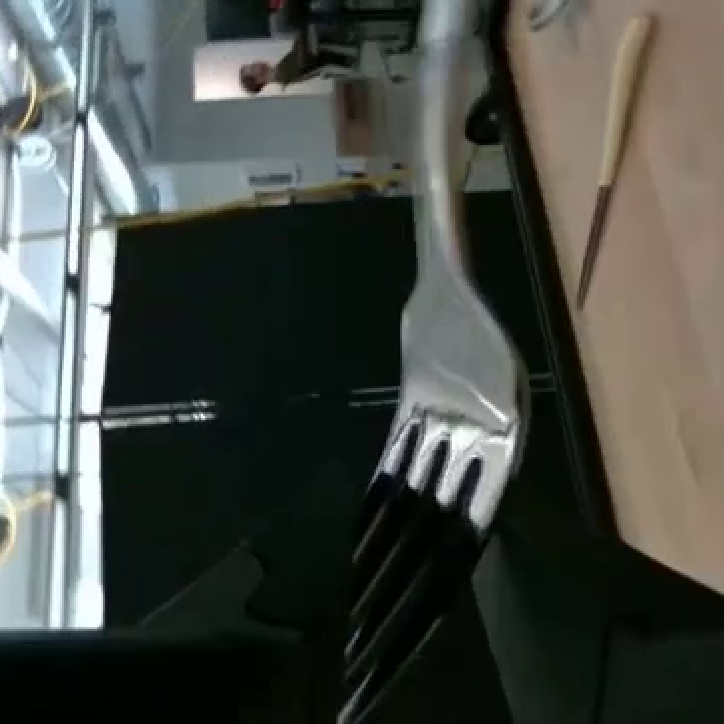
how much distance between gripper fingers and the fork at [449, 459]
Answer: About 1.1 cm.
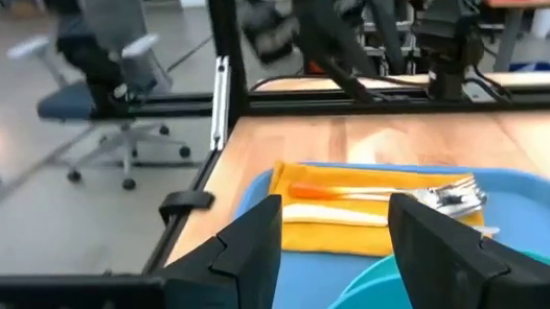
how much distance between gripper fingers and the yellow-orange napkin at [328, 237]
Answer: About 23.6 cm.
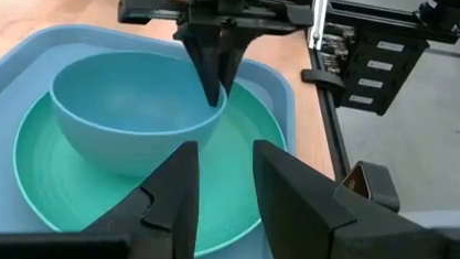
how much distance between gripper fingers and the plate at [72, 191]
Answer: About 24.7 cm.
